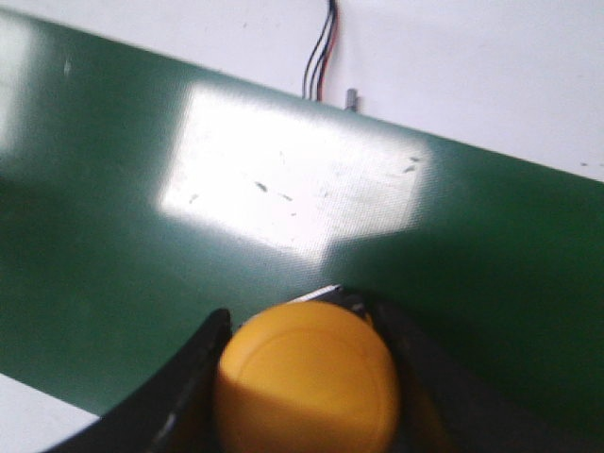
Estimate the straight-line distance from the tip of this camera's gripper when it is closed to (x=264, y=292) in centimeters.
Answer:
7.2

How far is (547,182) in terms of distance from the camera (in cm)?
17.2

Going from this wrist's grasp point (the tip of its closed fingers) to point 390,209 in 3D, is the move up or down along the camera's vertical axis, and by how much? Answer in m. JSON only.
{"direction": "up", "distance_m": 0.034}

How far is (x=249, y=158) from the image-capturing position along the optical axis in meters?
0.19

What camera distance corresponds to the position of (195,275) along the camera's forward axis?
0.19m

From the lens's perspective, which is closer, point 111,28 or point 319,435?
point 319,435

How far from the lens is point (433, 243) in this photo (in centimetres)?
17.7

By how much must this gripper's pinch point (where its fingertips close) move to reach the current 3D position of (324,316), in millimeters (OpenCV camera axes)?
(2, -11, -22)

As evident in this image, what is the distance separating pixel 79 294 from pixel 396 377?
158mm

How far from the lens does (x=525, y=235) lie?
0.564 feet

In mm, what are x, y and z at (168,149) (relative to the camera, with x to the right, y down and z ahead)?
(-56, -28, 198)

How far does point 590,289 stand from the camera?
0.17 m

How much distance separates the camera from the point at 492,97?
248 millimetres

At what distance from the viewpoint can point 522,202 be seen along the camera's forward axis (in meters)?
0.17

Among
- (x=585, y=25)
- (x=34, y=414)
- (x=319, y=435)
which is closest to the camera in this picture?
(x=319, y=435)

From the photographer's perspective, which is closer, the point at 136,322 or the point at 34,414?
the point at 136,322

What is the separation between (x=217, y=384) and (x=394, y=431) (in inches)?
1.34

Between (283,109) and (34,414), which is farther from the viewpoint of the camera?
(34,414)

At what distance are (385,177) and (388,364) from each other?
0.331 ft

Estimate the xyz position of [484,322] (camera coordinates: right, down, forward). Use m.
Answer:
(0.068, 0.039, 0.172)

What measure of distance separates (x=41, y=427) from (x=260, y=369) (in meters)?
0.25

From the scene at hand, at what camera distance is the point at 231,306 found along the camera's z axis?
0.617 feet

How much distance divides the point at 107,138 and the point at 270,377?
0.15 meters

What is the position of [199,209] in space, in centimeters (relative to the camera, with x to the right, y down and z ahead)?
(-4.1, -0.2, 19.4)

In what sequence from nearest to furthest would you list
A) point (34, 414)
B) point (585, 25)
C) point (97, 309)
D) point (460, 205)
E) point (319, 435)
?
point (319, 435), point (460, 205), point (97, 309), point (585, 25), point (34, 414)

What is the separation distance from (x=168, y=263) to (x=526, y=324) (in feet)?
0.46

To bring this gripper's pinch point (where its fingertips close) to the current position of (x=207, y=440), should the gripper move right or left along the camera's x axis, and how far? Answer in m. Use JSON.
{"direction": "left", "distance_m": 0.019}
